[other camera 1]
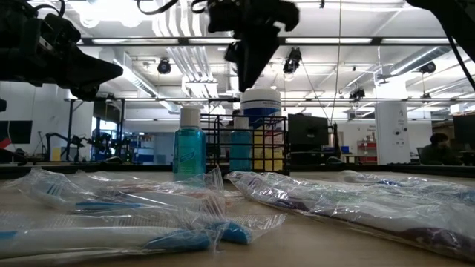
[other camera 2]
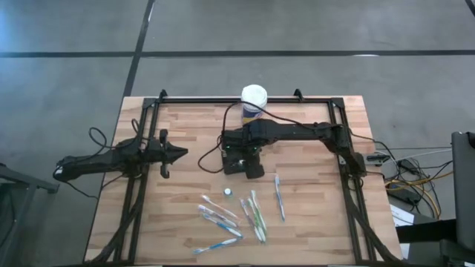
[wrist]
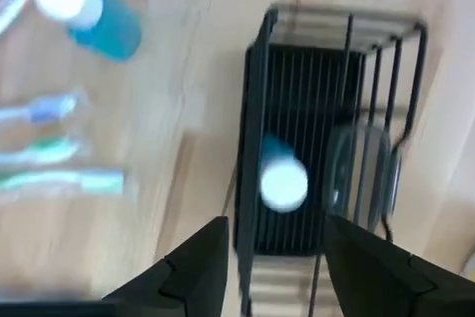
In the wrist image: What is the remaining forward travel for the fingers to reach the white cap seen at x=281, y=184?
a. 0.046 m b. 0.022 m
a. 0.046 m
